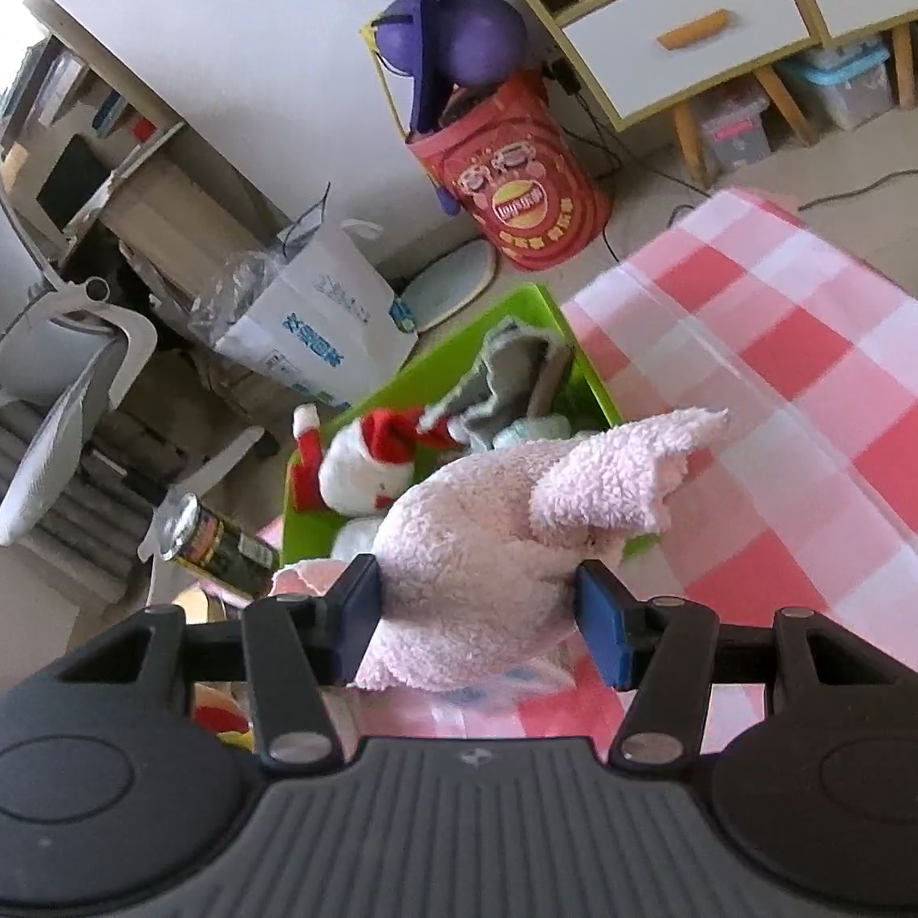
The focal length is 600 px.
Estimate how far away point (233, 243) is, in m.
1.318
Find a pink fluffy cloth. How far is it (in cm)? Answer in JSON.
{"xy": [481, 550], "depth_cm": 12.6}
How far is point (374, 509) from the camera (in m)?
0.420
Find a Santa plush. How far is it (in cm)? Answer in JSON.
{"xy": [365, 470], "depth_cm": 40.4}
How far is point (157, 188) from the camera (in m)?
1.149
